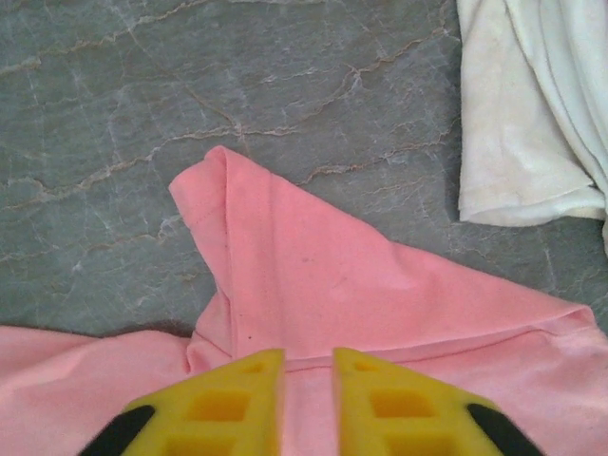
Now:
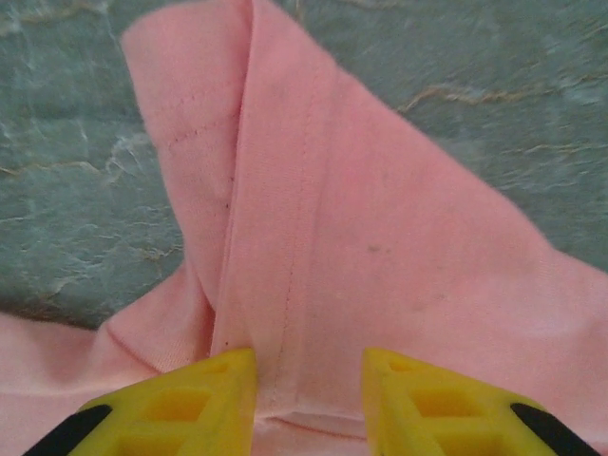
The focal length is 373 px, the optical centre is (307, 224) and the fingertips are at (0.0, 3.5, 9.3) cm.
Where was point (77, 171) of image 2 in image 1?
[143, 240]
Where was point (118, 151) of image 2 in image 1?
[163, 226]
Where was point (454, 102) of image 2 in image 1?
[331, 174]
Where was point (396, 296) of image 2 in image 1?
[323, 282]
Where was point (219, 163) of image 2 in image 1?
[217, 228]
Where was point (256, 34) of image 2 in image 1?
[228, 167]
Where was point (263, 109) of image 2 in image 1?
[236, 200]
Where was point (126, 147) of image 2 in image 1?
[167, 224]
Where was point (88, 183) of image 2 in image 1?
[150, 245]
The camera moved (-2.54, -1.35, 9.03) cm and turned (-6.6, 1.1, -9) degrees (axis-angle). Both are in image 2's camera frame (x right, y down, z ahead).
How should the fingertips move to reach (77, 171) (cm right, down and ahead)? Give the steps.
Match in image 1: (143, 240)
Lens distortion: small
Without the rotation = (143, 240) rotated by (6.6, -1.1, 9) degrees = (136, 170)
Shift in x = 136 - 77 = 59 px
Pixels from centre = 136 - 307 = -171 px
Depth = (focal length · move right - pixels from centre · move ahead) / shift = (373 · (-2.54) - (-171) · 9.03) / 59 = (-947.42 - (-1544.13)) / 59 = 596.71 / 59 = 10.1 cm
Right of the camera = (x - centre x) · depth / focal length = (77 - 307) · 10.1 / 373 = -6.2 cm
Down from the camera = (y - centre y) · depth / focal length = (171 - 224) · 10.1 / 373 = -1.4 cm
From the fingertips = (right, down, depth) - fingertips = (-6.2, -1.4, 10.1) - (0.0, 3.5, 9.3) = (-6.2, -4.9, 0.8) cm
If I closed now, would that point be between the fingertips? no
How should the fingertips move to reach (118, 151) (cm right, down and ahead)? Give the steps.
Match in image 1: (163, 226)
Lens distortion: small
Without the rotation = (163, 226) rotated by (6.6, -1.1, 9) degrees = (158, 159)
Shift in x = 158 - 118 = 40 px
Pixels from centre = 158 - 307 = -149 px
Depth = (focal length · move right - pixels from centre · move ahead) / shift = (373 · (-2.54) - (-149) · 9.03) / 40 = (-947.42 - (-1345.47)) / 40 = 398.05 / 40 = 10.0 cm
Right of the camera = (x - centre x) · depth / focal length = (118 - 307) · 10.0 / 373 = -5.1 cm
Down from the camera = (y - centre y) · depth / focal length = (151 - 224) · 10.0 / 373 = -2.0 cm
From the fingertips = (right, down, depth) - fingertips = (-5.1, -2.0, 10.0) - (0.0, 3.5, 9.3) = (-5.1, -5.5, 0.7) cm
If I closed now, would that point be between the fingertips? no
